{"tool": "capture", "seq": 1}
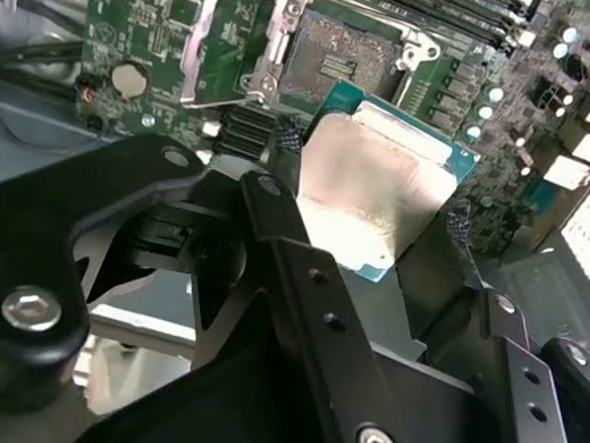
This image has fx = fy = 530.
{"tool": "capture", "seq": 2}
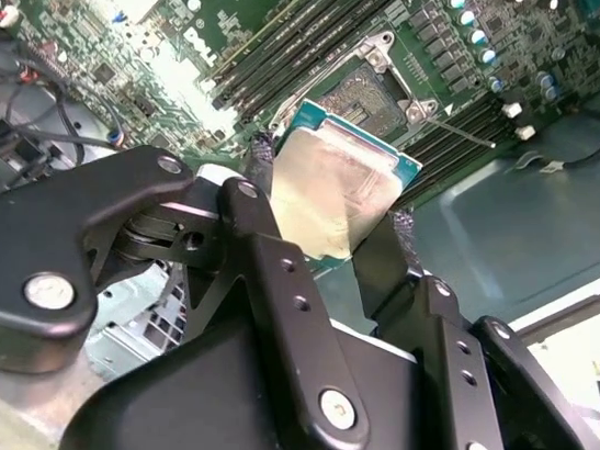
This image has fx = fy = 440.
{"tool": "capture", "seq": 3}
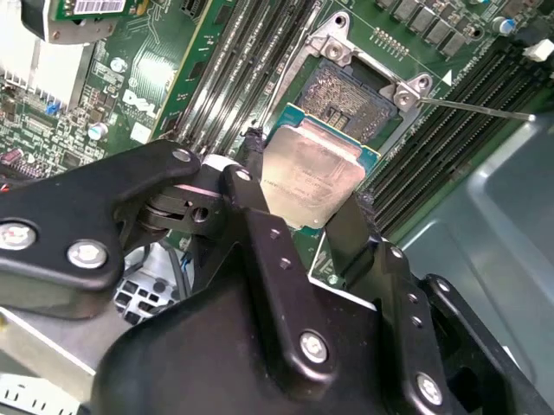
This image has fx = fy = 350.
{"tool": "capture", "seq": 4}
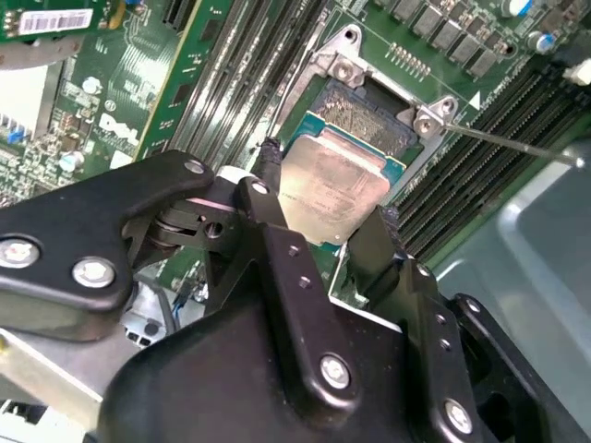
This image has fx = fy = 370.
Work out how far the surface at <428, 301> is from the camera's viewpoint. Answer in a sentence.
I'd estimate 10.0 centimeters.
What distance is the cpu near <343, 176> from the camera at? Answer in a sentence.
It's about 14.1 centimeters away.
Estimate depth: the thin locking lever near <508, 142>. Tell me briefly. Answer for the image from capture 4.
About 13.2 centimeters from the camera.
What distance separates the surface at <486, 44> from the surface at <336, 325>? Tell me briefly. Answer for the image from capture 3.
Just about 17.3 centimeters.
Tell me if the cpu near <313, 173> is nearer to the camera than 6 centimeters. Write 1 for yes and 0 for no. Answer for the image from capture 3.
0
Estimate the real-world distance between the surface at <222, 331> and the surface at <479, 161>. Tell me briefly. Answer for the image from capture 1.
Close to 27.9 centimeters.
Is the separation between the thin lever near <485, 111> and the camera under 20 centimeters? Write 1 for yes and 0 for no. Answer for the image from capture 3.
1
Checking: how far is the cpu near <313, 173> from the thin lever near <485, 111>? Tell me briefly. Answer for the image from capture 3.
Roughly 7.5 centimeters in a straight line.
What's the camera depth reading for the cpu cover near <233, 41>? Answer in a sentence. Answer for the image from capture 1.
I'd say 30.4 centimeters.
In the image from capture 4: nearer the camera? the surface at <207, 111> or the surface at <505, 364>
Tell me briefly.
The surface at <505, 364>, it seems.
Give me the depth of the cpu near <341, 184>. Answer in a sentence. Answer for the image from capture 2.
I'd say 14.2 centimeters.
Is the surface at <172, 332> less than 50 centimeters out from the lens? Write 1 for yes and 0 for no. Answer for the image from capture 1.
1
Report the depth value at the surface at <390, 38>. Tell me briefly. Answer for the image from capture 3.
17.5 centimeters, roughly.
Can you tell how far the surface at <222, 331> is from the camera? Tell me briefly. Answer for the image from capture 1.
9.7 centimeters from the camera.
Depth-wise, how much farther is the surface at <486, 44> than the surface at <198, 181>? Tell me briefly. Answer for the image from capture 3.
Roughly 6.9 centimeters farther from the camera.
